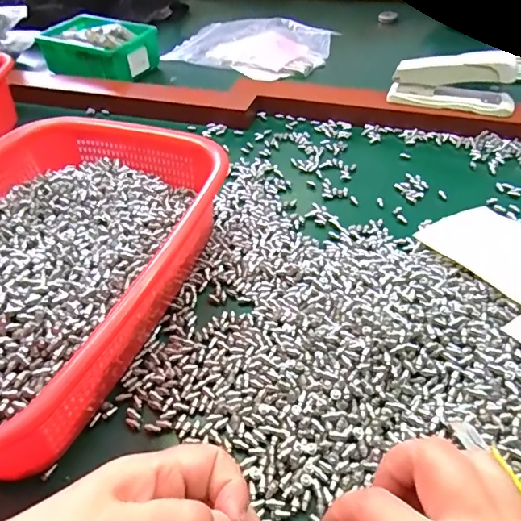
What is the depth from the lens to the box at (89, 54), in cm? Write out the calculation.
Edges: (35, 39), (159, 53)
Real size parallel to the image plane ≈ 17.8 cm
Size in pixels = √((159 − 35)² + (53 − 39)²) = 125 px
Focal length ≈ 470 px
Distance from the camera = focal length × real size / size in pixels = 470 × 17.8 / 125 = 66.9 cm
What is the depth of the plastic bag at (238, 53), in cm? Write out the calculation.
Edges: (174, 46), (324, 64)
Real size parallel to the image plane ≈ 22.3 cm
Size in pixels = √((324 − 174)² + (64 − 46)²) = 151 px
Distance from the camera = focal length × real size / size in pixels = 470 × 22.3 / 151 = 69.4 cm
